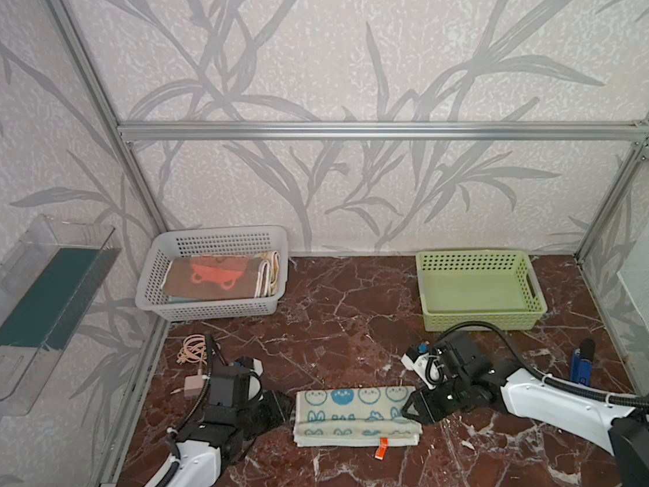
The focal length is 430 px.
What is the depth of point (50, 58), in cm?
79.3
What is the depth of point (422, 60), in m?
0.880
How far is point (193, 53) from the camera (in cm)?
86.5
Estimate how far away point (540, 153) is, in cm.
105.2
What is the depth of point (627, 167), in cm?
104.3
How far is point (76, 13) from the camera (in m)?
0.800
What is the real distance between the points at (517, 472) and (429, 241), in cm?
66.5
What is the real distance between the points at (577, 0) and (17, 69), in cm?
100.1
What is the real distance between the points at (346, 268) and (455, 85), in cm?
54.7
